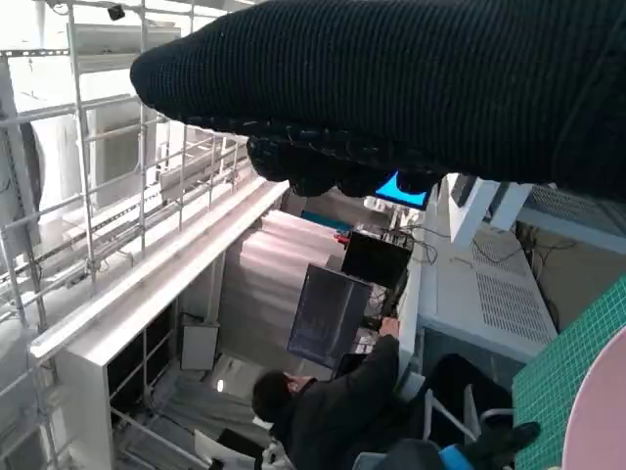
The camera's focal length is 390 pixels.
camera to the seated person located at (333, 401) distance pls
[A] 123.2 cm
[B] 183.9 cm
[A] 123.2 cm
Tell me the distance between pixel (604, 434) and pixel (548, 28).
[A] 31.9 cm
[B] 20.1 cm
[A] 31.9 cm
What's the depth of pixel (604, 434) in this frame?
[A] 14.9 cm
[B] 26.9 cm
[B] 26.9 cm
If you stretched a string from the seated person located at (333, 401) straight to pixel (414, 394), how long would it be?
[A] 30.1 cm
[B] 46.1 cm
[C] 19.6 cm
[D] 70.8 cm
[A] 30.1 cm
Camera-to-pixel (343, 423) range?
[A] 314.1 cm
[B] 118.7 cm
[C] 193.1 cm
[B] 118.7 cm
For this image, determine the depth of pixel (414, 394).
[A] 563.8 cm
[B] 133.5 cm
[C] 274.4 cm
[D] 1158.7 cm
[B] 133.5 cm
